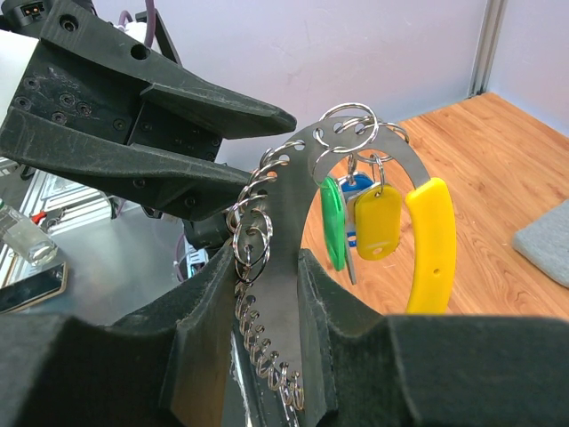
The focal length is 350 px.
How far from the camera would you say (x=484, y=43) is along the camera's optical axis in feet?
2.82

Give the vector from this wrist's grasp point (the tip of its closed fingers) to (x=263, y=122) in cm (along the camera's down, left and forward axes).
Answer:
(-6.0, 0.2, 0.8)

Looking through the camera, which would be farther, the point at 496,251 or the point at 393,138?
the point at 496,251

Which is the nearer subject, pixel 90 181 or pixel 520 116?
pixel 90 181

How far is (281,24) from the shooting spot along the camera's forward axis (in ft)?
2.37

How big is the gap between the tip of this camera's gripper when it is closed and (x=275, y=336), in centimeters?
3.5

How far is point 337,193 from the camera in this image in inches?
5.42

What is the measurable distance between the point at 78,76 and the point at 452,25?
913 mm

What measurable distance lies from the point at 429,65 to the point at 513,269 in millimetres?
563

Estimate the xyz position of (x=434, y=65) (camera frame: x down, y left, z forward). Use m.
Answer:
(-0.372, -0.389, 0.876)

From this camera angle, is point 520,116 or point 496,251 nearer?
point 496,251

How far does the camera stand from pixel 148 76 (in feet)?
0.52

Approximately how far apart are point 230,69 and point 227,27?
8.6 centimetres

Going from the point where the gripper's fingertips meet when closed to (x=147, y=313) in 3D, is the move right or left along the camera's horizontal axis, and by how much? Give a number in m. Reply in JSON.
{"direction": "left", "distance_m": 0.024}

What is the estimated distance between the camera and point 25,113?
0.492 feet

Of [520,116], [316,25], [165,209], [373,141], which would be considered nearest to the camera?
[373,141]

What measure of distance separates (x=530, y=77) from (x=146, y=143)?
36.74 inches

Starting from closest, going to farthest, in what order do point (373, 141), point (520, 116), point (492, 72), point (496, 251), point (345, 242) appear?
point (373, 141) → point (345, 242) → point (496, 251) → point (520, 116) → point (492, 72)

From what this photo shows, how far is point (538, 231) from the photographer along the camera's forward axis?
56.9 centimetres

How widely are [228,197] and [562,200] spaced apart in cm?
70.8

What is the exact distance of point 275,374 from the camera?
156mm

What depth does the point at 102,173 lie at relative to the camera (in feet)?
0.51

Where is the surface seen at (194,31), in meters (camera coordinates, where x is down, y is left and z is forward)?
(-0.360, 0.176, 0.688)

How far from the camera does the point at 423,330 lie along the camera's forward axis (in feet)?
0.11

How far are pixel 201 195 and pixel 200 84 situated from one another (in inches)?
2.32

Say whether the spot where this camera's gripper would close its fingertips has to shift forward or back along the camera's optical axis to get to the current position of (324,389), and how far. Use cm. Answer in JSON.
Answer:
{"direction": "back", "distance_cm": 9.0}

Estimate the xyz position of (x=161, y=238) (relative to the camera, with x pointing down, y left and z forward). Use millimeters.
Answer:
(62, 270, 774)
